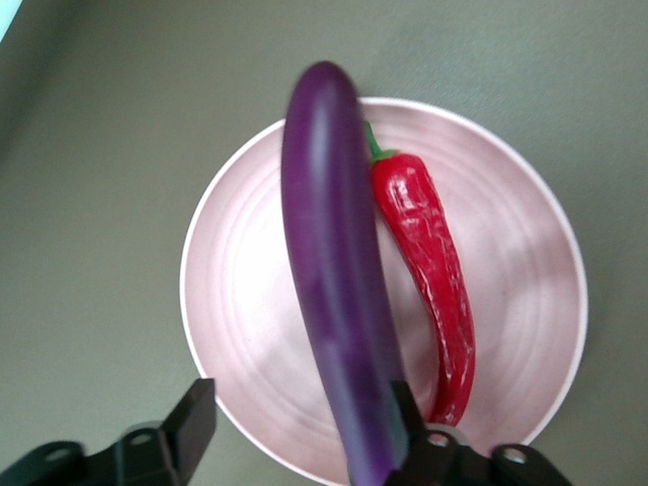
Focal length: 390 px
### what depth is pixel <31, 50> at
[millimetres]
250 millimetres.

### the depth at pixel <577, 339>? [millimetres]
170 millimetres.

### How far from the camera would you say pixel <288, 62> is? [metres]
0.210 metres.

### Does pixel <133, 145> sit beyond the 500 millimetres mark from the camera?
Nope.

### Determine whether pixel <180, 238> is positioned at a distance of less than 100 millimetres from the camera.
Nope.

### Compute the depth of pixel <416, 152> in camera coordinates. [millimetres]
188 millimetres.

